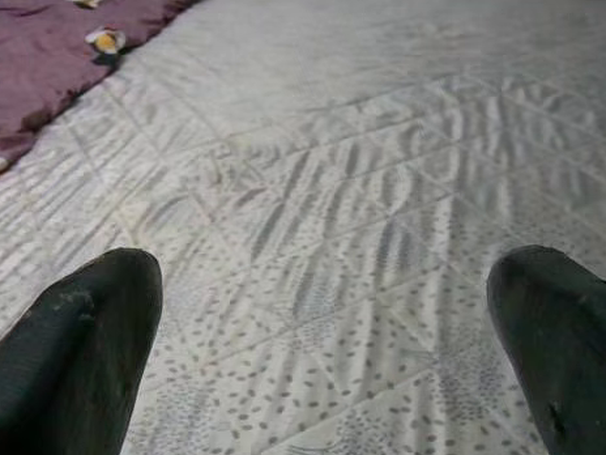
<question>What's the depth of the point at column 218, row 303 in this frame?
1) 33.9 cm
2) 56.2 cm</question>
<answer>2) 56.2 cm</answer>
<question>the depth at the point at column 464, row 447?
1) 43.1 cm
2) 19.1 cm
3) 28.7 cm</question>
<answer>1) 43.1 cm</answer>
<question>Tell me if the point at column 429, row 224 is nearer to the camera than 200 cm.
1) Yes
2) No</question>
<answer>1) Yes</answer>
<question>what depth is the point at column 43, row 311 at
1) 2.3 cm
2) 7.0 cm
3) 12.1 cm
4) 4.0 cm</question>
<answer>2) 7.0 cm</answer>
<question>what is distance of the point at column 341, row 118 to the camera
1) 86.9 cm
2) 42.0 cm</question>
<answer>1) 86.9 cm</answer>
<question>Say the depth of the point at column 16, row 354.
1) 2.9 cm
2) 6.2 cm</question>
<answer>2) 6.2 cm</answer>
